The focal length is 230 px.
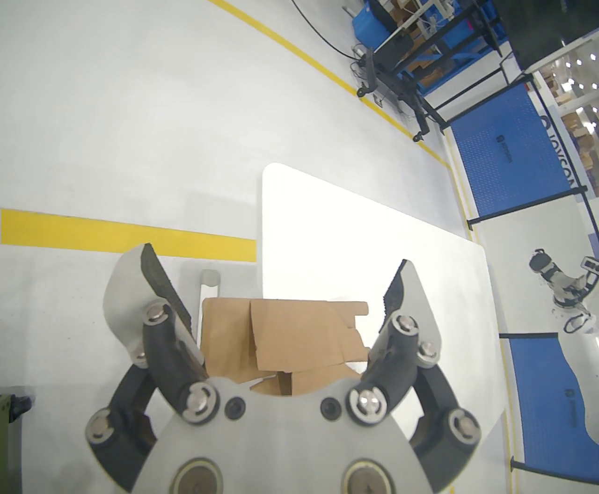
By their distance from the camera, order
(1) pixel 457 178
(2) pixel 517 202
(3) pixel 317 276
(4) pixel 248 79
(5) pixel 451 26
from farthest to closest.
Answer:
1. (1) pixel 457 178
2. (2) pixel 517 202
3. (5) pixel 451 26
4. (4) pixel 248 79
5. (3) pixel 317 276

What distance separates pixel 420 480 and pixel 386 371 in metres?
0.03

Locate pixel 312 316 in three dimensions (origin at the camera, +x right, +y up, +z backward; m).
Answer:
(0.030, -0.075, -0.259)

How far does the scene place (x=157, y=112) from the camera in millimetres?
842

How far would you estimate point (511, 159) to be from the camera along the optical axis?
8.303 ft

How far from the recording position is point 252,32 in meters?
1.29

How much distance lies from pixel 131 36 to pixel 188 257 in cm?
95.9

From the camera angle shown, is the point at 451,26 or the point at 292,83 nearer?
the point at 292,83

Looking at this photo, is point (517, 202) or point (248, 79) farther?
point (517, 202)

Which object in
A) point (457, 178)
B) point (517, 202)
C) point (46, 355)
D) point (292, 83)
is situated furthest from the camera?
point (457, 178)

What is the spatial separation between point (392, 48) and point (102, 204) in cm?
240.9

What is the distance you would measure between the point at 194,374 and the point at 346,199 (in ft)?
1.17

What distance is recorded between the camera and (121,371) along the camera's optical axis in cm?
59.9

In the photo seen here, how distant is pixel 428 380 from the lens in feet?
0.24

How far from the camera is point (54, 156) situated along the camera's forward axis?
62.2cm

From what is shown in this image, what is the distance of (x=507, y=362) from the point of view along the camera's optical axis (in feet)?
8.05

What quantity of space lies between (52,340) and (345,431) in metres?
0.81

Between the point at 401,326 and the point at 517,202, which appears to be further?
the point at 517,202

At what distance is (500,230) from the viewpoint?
2607 millimetres

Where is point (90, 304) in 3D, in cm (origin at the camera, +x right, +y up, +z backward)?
(-55.0, -15.0, -60.1)

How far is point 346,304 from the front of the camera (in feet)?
0.98

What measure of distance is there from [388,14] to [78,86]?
3070 millimetres

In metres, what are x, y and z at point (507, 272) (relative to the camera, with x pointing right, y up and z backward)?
(2.639, -0.256, -2.517)
